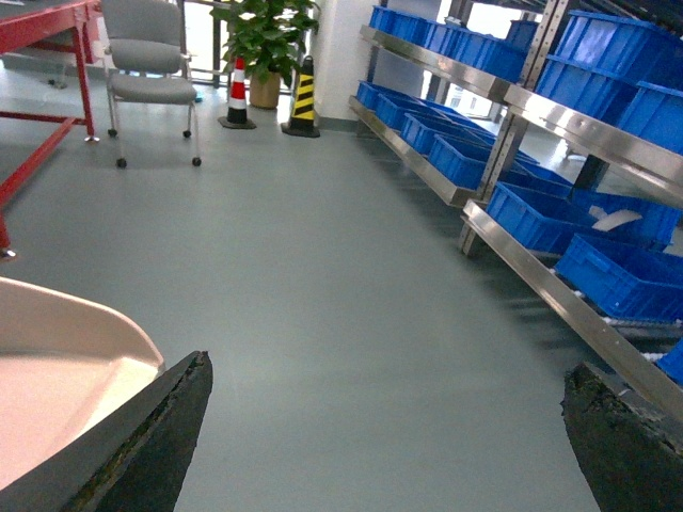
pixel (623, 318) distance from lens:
156.2 cm
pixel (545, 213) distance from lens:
226.7 cm
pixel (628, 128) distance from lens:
142.1 cm
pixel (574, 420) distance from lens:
9.3 cm
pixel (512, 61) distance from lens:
210.2 cm
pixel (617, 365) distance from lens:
143.7 cm
